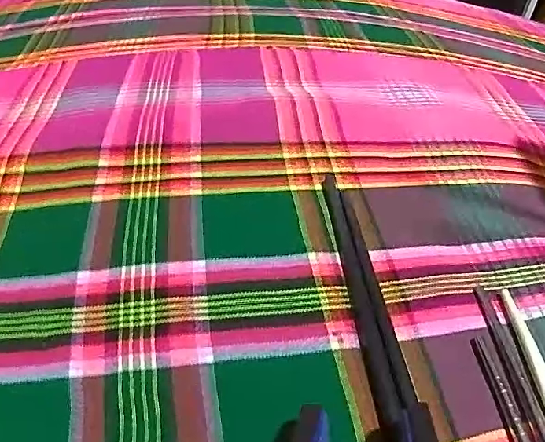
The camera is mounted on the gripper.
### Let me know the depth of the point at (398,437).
roughly 11.0 centimetres

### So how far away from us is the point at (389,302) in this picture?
roughly 15.8 centimetres

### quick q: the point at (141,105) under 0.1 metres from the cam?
no

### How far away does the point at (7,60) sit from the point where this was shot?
roughly 27.7 centimetres

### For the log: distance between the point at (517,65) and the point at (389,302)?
roughly 30.2 centimetres

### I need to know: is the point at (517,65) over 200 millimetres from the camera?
yes

